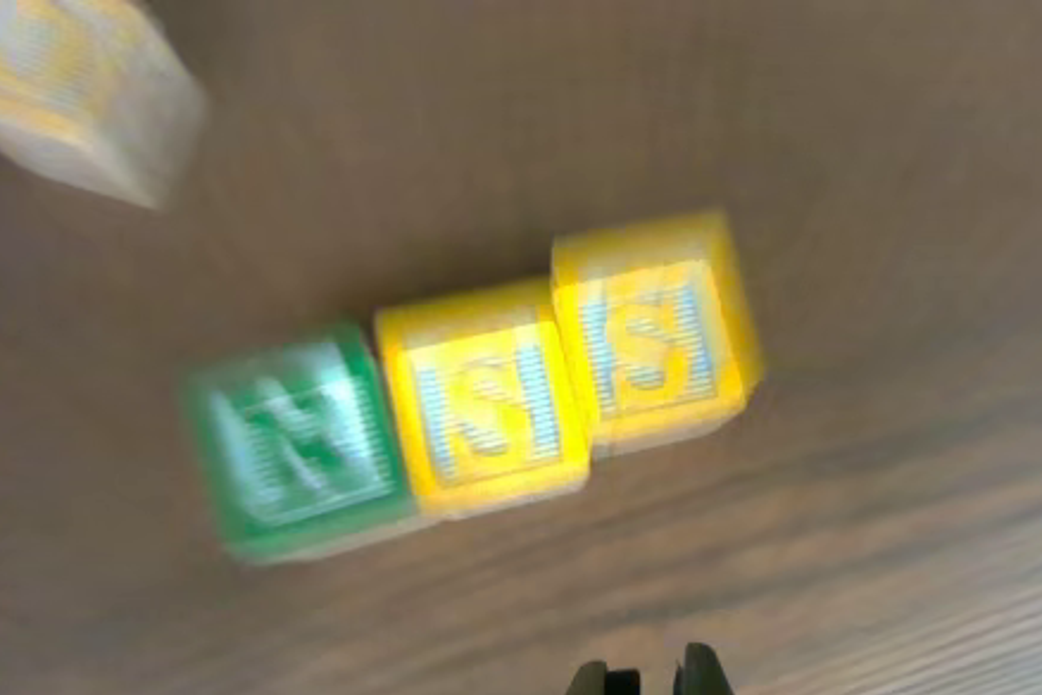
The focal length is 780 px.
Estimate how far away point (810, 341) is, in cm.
17.7
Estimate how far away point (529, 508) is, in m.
0.167
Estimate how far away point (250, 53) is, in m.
0.177
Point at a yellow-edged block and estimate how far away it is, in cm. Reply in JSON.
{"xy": [486, 408], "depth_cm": 13.8}
